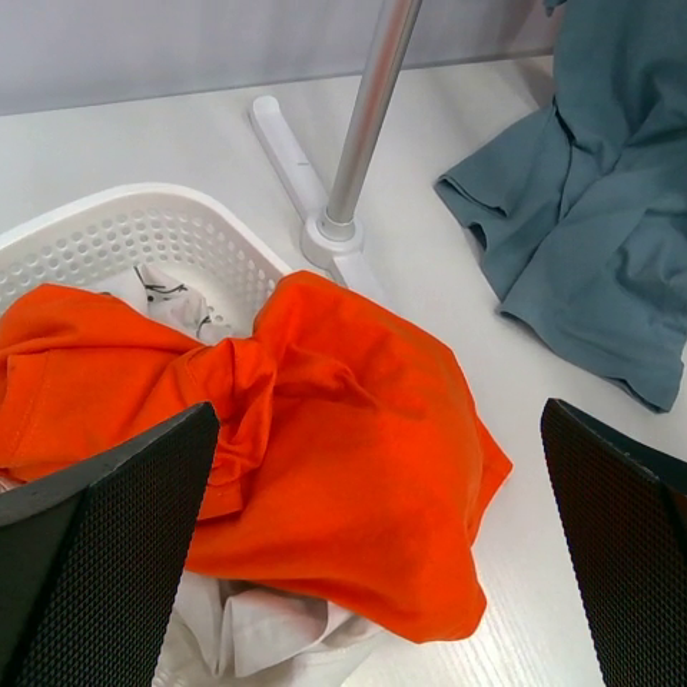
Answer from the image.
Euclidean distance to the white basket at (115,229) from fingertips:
36.2 cm
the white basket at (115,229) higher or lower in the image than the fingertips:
higher
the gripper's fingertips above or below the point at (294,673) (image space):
above
